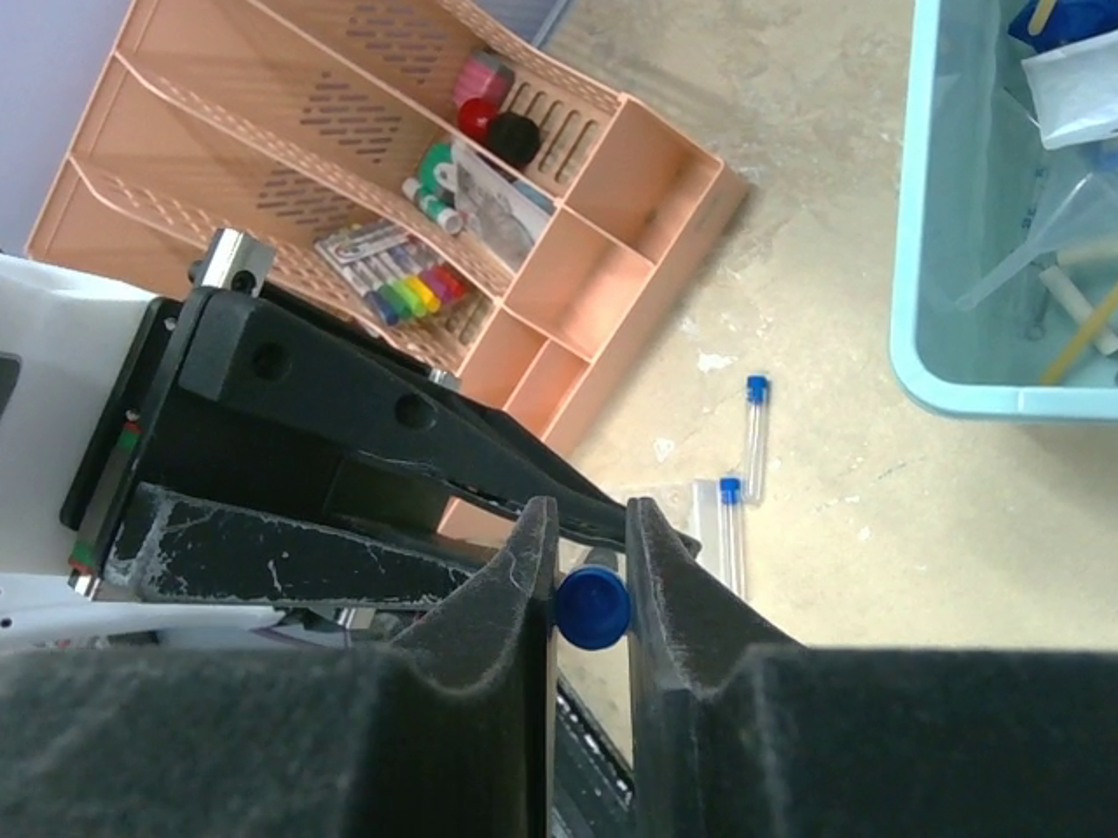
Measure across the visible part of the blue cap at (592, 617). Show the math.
Actual size ~ 1.3 cm
Opposite edges: (592, 566), (592, 650)
Size in pixels = 650 - 566 = 84 px
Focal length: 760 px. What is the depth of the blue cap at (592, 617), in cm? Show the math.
Distance from the camera = focal length * actual size / size in pixels = 760 * 1.3 / 84 = 11.8 cm
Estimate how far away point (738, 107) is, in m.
0.552
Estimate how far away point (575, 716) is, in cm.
54.8
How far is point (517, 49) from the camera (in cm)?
58.1
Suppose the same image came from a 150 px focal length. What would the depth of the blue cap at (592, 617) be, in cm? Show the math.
Distance from the camera = focal length * actual size / size in pixels = 150 * 1.3 / 84 = 2.3 cm
